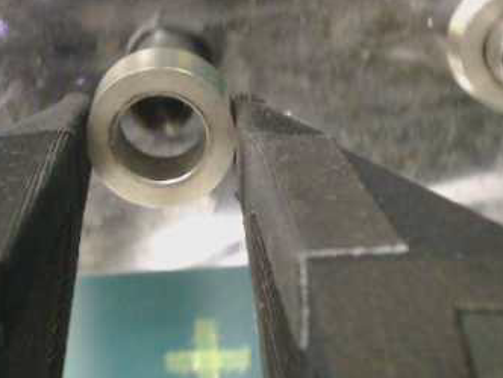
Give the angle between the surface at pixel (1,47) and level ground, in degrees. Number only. 1
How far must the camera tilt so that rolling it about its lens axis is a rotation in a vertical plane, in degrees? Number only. 74
